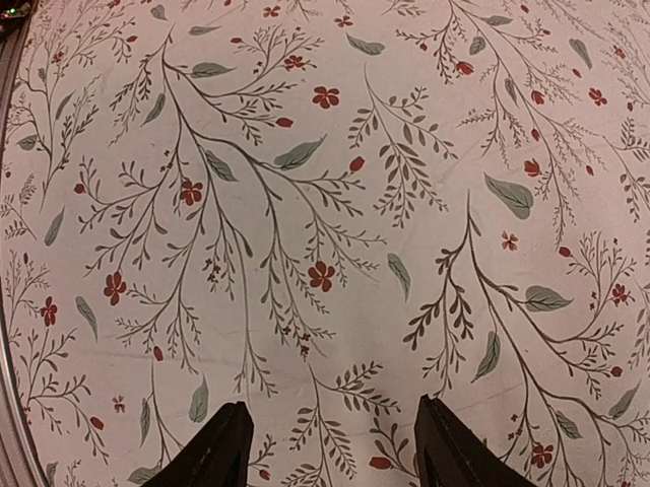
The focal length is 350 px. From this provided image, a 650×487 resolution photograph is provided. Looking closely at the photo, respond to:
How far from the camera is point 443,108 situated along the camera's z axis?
18.7cm

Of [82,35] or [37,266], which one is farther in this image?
[82,35]

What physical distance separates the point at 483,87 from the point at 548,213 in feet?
0.288

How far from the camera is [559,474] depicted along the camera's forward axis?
0.452ft

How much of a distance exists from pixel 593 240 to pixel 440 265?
10.3cm

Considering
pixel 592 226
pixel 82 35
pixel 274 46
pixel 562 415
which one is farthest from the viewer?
pixel 82 35

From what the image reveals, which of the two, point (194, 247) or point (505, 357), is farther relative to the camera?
point (194, 247)

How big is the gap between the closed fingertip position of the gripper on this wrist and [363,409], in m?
0.072

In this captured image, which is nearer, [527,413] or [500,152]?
[527,413]

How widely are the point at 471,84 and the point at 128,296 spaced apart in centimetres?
24.3

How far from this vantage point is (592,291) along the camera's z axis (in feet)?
0.521

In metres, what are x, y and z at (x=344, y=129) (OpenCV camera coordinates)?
(0.010, -0.063, 0.187)

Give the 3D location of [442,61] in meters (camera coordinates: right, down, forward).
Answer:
(0.075, -0.116, 0.194)

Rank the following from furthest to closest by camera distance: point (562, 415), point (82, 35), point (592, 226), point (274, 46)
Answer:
point (82, 35) → point (274, 46) → point (592, 226) → point (562, 415)

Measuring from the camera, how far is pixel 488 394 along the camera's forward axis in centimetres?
15.3

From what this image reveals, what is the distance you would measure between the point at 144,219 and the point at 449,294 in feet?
0.570

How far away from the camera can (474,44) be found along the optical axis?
19.7 centimetres

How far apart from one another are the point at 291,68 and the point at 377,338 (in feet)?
0.547

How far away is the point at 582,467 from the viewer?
13.7cm

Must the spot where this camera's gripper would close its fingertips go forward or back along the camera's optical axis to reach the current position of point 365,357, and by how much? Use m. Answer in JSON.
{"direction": "forward", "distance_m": 0.068}

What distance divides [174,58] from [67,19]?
19.4 centimetres

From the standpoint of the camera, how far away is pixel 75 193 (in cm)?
19.2

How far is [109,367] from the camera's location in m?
0.167

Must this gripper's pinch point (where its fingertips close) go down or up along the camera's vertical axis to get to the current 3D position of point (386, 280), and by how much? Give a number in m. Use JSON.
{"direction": "up", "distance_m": 0.033}

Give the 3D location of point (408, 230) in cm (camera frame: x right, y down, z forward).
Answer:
(4.2, -0.5, 17.3)

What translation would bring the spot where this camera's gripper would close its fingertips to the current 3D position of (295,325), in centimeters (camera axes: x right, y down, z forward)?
(-1.7, -1.1, 7.4)

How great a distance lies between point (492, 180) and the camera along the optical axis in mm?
176
